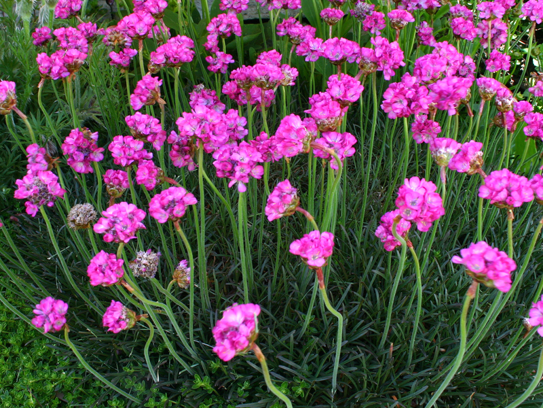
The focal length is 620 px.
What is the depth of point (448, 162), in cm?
30.2
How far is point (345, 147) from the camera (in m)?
0.305
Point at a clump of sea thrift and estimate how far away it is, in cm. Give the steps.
Position in the image: (487, 265)
Endpoints: (460, 250), (510, 279)
Size in pixels = √((510 − 460)² + (279 − 250)²) = 58 px
True size ≈ 2.1 cm
Distance = focal length × true size / size in pixels = 620 × 2.1 / 58 = 22.4 cm
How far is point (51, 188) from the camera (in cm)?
31.4
